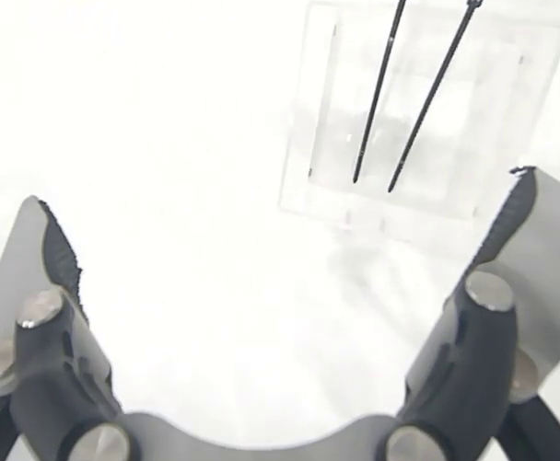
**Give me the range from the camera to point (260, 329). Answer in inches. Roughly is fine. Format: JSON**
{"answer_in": 11}

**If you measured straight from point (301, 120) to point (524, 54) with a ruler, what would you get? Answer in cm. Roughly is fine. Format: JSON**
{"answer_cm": 11}

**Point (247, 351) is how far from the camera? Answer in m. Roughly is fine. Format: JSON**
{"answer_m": 0.29}

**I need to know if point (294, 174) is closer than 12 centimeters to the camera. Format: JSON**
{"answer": false}

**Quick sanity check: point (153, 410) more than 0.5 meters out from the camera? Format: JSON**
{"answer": false}

